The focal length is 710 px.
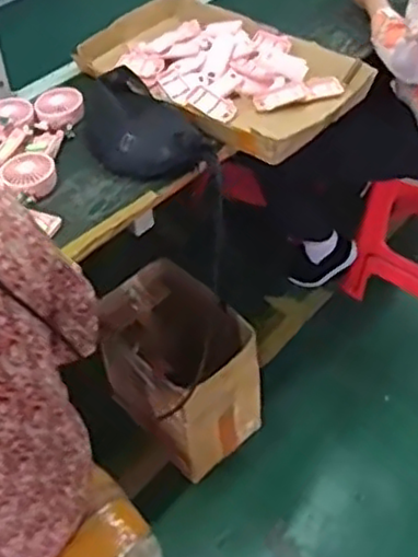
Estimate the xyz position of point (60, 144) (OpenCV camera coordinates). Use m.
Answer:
(-0.256, -0.230, 1.200)

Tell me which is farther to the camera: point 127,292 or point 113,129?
point 127,292

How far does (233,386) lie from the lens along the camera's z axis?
1.434 metres

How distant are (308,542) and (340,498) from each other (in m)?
0.122

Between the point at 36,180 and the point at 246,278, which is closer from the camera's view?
the point at 36,180

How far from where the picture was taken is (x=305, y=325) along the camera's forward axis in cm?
181.5

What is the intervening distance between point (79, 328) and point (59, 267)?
0.361 feet

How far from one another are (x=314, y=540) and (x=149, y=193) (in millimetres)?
816

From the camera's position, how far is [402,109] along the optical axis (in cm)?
148.2

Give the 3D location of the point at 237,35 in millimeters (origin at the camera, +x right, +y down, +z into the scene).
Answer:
(56, -464, 1311)

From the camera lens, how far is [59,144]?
1.199m

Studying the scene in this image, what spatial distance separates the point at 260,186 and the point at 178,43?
16.79 inches

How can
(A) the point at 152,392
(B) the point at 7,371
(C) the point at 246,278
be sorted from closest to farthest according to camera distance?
(B) the point at 7,371, (A) the point at 152,392, (C) the point at 246,278

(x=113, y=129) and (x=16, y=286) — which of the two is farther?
(x=113, y=129)

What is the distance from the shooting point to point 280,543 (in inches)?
58.82

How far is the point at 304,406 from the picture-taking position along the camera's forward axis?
5.502ft

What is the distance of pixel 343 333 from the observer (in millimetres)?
1774

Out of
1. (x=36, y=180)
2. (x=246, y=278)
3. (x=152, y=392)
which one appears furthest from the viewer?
(x=246, y=278)

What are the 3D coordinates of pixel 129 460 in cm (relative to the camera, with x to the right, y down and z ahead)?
(-15.8, 35.0, 147.5)

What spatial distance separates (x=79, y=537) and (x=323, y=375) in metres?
0.861

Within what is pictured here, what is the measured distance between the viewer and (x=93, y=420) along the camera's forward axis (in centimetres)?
150.1

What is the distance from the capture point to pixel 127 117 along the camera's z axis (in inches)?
45.66

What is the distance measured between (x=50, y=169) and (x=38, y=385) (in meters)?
0.492
